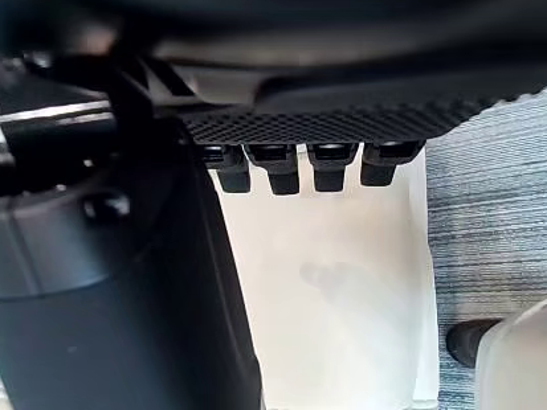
what is distance of the spot at pixel (453, 158) to the camera
61.6cm.
Please determine whether the spot at pixel (464, 222) is closer to the camera than the spot at pixel (343, 365). Answer yes or no.
No.
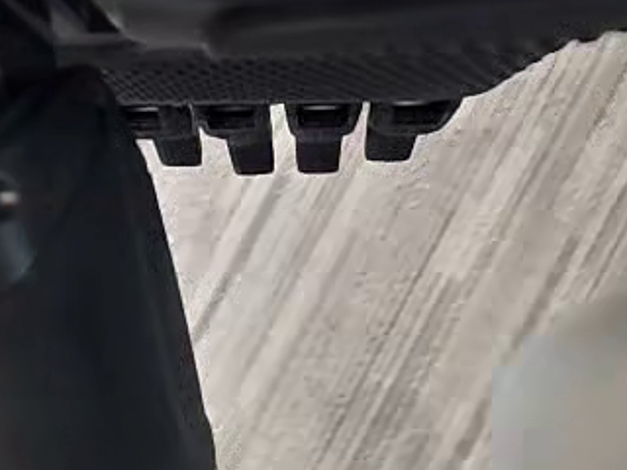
what is distance of the spot at pixel (545, 259) to the camera
61.3cm.
